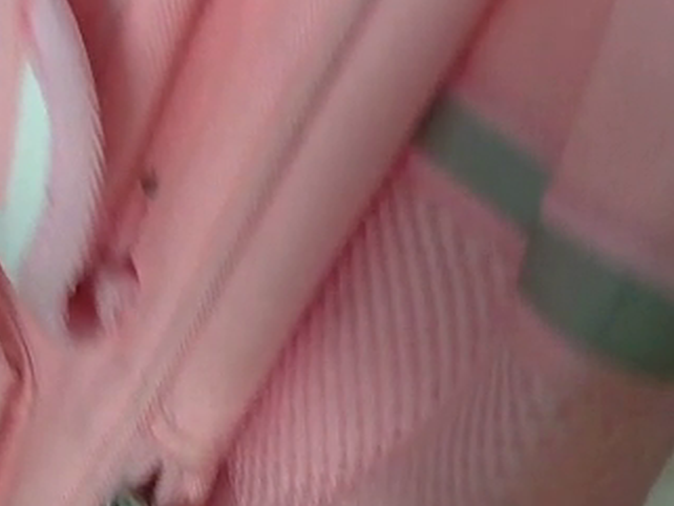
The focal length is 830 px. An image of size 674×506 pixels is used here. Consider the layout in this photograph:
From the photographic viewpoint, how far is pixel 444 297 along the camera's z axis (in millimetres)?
114

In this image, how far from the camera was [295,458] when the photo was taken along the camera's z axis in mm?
128

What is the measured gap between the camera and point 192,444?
13.7 centimetres

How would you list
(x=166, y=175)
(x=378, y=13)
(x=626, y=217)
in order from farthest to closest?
(x=166, y=175) → (x=378, y=13) → (x=626, y=217)

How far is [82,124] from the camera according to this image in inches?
5.00

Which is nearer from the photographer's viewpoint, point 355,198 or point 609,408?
point 609,408

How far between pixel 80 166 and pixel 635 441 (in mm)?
89

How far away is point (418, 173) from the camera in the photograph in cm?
11.6

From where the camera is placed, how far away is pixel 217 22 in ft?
0.416

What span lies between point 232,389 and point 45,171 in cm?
4.6

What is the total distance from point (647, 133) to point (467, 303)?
0.127 ft

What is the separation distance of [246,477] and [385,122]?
0.206 ft

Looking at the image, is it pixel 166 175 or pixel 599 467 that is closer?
pixel 599 467

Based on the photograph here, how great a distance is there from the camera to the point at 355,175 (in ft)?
0.378

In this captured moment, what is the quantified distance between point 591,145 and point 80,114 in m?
0.078

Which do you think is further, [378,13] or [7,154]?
[7,154]

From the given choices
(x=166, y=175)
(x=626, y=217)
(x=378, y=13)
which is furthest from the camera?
(x=166, y=175)

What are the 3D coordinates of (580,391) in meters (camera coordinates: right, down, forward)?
(0.028, 0.016, 0.093)

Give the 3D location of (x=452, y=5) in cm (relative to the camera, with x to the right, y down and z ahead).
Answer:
(1.5, -3.1, 10.4)

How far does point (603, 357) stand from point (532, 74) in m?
0.037

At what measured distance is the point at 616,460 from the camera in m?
0.098

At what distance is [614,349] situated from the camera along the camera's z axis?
0.296 feet

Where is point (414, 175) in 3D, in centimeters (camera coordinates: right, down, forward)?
(1.1, -1.1, 11.6)
